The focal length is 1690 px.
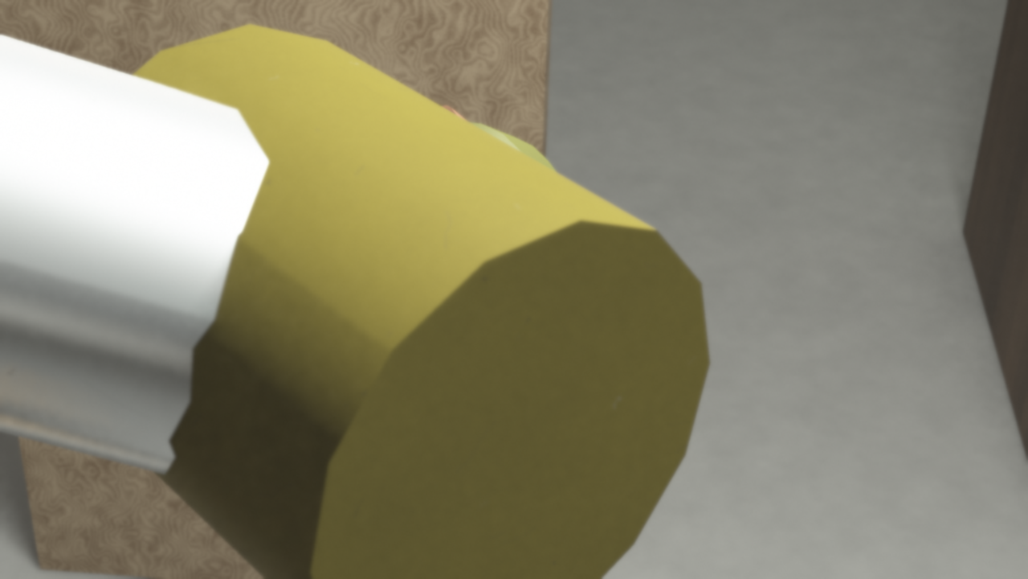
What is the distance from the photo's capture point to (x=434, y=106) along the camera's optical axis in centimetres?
24.8

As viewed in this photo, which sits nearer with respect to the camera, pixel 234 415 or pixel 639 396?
pixel 234 415

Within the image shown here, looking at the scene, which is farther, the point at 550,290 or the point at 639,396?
the point at 639,396

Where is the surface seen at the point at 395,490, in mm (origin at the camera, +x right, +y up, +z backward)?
(-15, -25, -209)

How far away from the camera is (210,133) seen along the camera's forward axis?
0.227 m

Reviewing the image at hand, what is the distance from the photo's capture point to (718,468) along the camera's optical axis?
7.010ft

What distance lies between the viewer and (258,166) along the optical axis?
225 millimetres

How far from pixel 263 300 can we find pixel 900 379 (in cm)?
217.5

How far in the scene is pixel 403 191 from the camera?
215 millimetres

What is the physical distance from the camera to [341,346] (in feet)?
0.665

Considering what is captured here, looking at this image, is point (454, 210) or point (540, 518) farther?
point (540, 518)

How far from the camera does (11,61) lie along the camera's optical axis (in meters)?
0.223

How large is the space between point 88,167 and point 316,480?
51 mm

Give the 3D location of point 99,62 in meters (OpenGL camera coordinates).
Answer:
(-0.389, 0.213, -1.588)

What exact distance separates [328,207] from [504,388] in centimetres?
3.2

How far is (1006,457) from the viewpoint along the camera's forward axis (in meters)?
2.170

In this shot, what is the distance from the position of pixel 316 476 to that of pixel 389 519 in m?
0.014

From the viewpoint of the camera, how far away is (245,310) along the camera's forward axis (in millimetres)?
214

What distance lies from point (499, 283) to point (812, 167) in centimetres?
266.8

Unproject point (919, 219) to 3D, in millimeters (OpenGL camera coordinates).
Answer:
(644, 111, -2682)
